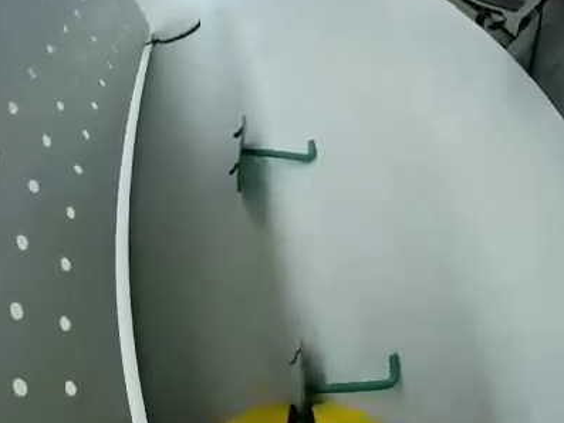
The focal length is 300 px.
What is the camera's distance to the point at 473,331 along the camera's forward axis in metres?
0.11

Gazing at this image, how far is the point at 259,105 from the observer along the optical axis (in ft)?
0.64

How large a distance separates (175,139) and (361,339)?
6.57 inches

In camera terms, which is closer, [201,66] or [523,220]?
[523,220]

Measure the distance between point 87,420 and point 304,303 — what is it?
111 millimetres

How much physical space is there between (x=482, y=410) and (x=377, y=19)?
0.32 m

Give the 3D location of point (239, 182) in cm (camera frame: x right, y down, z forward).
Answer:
(-2.2, -1.5, 15.4)

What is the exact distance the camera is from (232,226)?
15.5 cm

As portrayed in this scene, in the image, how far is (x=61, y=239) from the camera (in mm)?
105

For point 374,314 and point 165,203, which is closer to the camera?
point 374,314

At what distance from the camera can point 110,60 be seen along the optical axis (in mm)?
179

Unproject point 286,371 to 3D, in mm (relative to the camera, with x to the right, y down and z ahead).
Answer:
(1, 70, 119)

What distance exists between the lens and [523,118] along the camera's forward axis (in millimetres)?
170

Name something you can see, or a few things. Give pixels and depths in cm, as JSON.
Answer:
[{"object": "green hook", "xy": [357, 385], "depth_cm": 11.1}]

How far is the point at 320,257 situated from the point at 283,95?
0.12 m

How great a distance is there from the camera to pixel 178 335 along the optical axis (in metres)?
0.13

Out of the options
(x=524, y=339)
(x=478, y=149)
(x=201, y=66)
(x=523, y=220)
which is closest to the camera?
(x=524, y=339)

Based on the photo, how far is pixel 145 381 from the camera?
12.2cm
